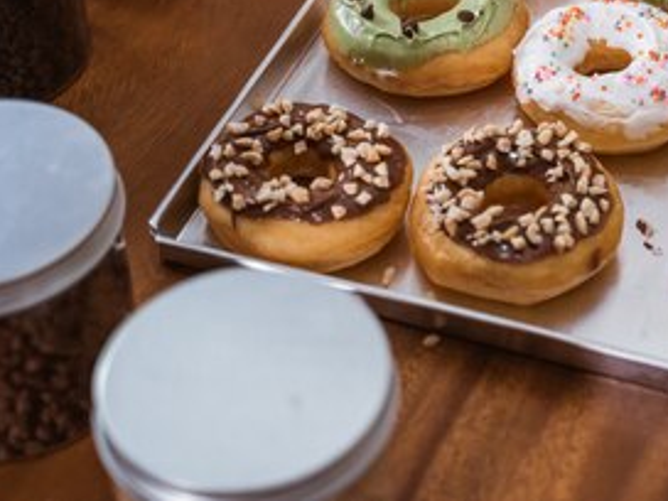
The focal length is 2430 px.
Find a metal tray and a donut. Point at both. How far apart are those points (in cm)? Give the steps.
Metal tray: pixel (647, 187), depth ≈ 103.6 cm
Donut: pixel (305, 185), depth ≈ 99.5 cm
Difference across the image ≈ 14.0 cm
Depth difference = 103.6 - 99.5 = 4.1 cm
Total distance = sqrt(difference across the image^2 + depth difference^2) = sqrt(14.0^2 + 4.1^2) = 14.6 cm
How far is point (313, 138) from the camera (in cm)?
100.2
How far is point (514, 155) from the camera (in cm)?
99.9
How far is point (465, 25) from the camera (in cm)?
106.3
